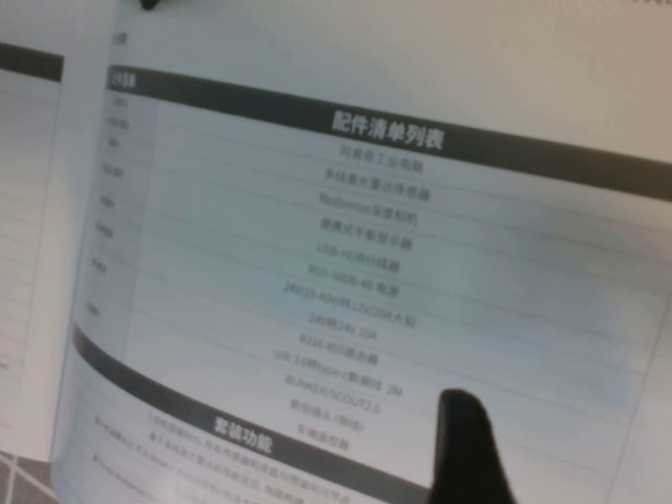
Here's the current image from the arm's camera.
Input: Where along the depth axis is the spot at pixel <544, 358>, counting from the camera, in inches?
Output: around 5.4 in
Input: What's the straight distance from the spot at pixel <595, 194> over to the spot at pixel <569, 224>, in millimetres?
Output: around 8 mm
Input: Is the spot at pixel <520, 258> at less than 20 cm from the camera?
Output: yes
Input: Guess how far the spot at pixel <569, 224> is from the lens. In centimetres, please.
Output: around 13.2 cm
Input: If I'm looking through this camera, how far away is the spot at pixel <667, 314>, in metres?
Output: around 0.127 m
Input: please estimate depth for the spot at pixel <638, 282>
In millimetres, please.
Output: around 128 mm
